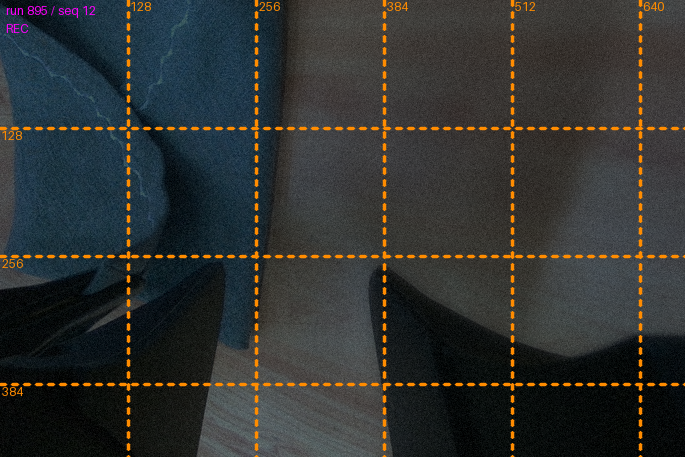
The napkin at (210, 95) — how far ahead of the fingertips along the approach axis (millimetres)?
Approx. 99 millimeters.

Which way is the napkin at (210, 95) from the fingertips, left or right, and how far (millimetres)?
From here, 43 millimeters to the left.

